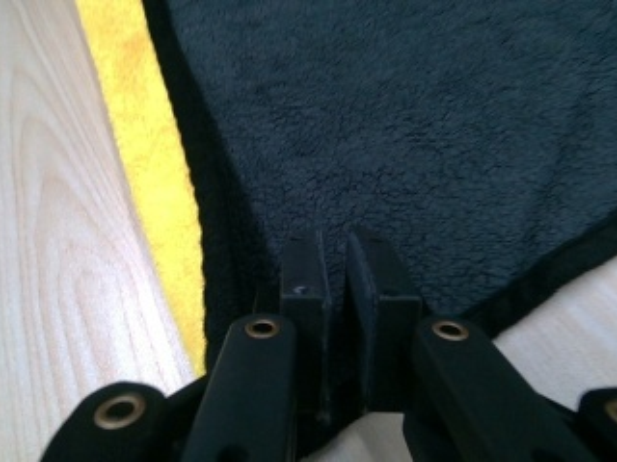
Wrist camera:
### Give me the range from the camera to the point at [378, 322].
The camera is 72 mm from the point at [378, 322].

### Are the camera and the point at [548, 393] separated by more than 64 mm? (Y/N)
Y

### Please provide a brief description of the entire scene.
A black two-jawed gripper extends into the view from the bottom edge, with its jaws close together over a dark, fleecy cloth with a black border. A bright yellow strip of material runs along the left side of the cloth. Light wood-grain surface is visible at the left and at the lower right.

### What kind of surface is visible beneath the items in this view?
A pale, wood-grain surface

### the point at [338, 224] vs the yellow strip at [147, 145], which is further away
Probably the yellow strip at [147, 145].

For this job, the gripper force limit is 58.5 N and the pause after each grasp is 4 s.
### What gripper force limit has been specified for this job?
58.5 N

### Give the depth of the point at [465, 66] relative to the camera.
Close to 163 mm.

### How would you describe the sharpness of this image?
The image is somewhat soft and grainy, although the main shapes remain clear.

